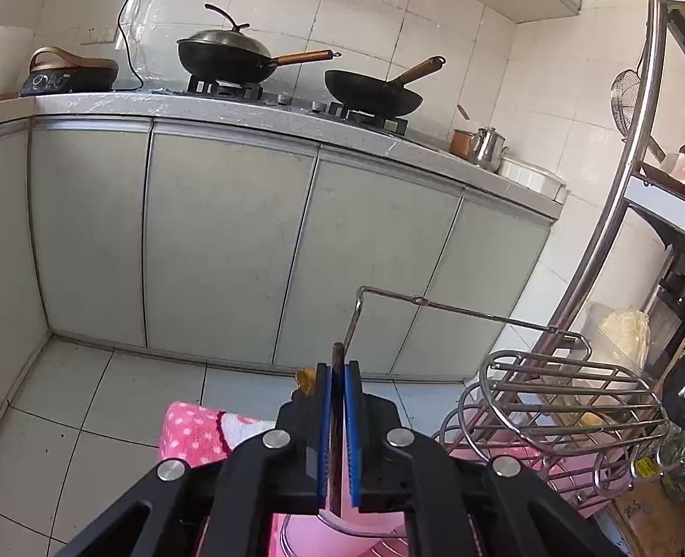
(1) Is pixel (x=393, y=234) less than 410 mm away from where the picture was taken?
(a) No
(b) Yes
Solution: (a) No
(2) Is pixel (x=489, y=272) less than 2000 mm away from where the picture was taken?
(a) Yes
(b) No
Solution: (a) Yes
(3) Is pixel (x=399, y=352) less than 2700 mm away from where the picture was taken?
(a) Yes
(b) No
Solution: (a) Yes
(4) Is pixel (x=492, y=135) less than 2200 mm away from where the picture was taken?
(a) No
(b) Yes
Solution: (b) Yes
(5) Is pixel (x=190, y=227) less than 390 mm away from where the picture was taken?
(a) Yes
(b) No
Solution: (b) No
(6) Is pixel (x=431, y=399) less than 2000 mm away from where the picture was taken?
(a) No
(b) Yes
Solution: (b) Yes
